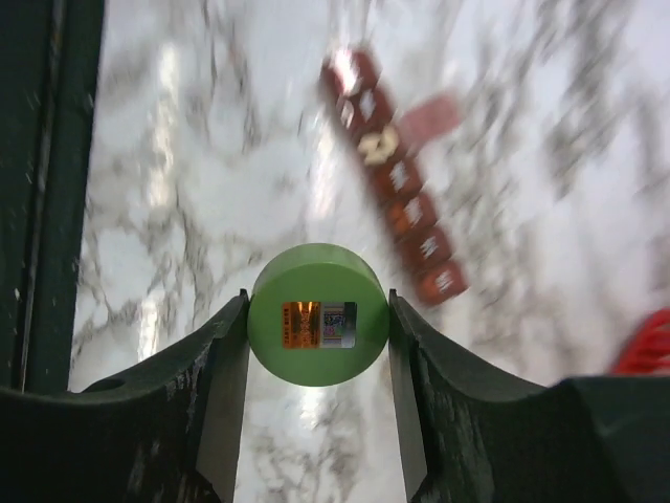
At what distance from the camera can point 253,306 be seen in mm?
136

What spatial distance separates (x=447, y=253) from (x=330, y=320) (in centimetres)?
19.5

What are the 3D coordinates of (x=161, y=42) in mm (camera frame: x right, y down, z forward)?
(-130, -156, 300)

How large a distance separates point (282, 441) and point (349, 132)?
24.1cm

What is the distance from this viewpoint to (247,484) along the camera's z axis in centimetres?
30.9

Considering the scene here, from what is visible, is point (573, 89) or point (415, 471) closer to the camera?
point (415, 471)

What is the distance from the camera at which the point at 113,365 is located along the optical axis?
293 mm

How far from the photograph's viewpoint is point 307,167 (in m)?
0.318

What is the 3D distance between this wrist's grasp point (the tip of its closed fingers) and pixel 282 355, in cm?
2.2

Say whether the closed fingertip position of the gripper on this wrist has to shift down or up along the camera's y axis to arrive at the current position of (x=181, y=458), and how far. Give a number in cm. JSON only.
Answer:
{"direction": "down", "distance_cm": 1.7}

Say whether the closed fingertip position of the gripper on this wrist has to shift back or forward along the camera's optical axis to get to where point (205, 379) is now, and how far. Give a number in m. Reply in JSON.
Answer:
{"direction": "back", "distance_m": 0.061}

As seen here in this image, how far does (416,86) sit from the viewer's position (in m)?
0.334

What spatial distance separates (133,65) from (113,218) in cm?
11.2

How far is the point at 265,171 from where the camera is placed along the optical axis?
313mm

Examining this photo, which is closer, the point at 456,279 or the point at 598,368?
the point at 456,279

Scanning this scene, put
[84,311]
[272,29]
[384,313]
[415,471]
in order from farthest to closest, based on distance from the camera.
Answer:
[272,29] > [84,311] > [384,313] > [415,471]

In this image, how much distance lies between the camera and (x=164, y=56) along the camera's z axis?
0.985 feet

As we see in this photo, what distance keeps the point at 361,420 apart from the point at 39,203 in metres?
0.288

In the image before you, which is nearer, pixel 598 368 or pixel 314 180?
pixel 314 180

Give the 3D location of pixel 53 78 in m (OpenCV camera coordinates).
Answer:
(-0.203, -0.126, 0.291)

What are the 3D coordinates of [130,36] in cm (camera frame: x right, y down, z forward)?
(-15.1, -15.8, 29.6)

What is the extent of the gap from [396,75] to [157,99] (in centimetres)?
18.5

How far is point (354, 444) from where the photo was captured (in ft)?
1.061

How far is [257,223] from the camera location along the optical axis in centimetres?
31.1

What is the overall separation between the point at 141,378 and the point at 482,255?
309 millimetres

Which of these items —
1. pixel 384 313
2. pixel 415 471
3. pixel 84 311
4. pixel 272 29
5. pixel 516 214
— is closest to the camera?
pixel 415 471

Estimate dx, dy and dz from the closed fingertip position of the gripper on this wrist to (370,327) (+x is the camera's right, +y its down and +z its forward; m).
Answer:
(0.017, 0.006, -0.007)
